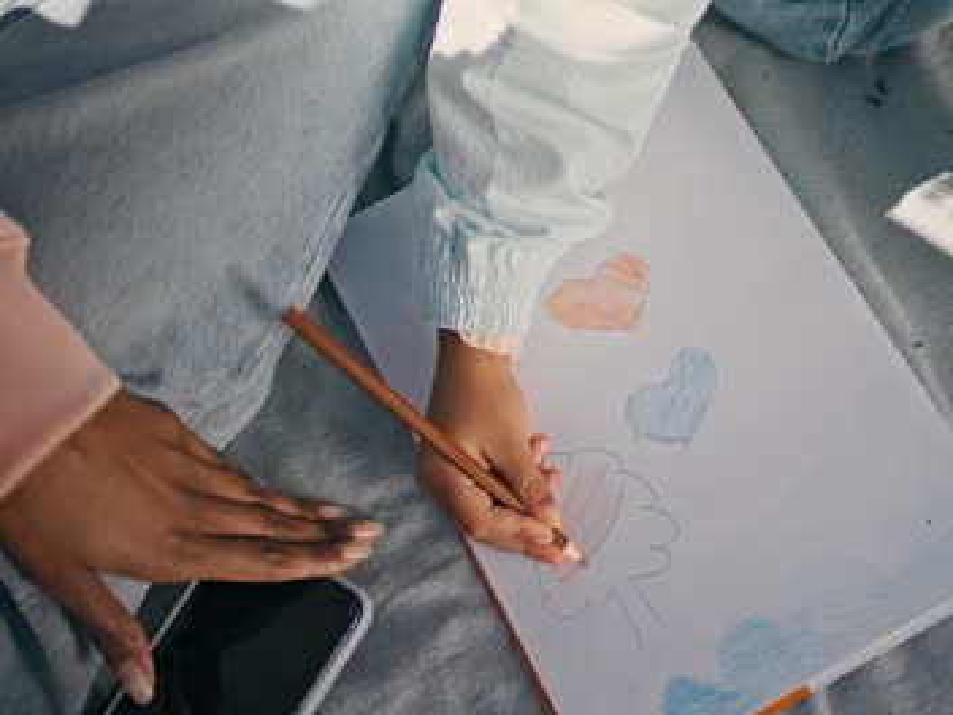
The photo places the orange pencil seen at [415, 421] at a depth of 73.5cm.
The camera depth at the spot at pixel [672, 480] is 77.9cm.
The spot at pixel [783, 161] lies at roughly 84.8cm from the camera.
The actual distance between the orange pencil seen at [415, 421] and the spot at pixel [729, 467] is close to 14.3cm.
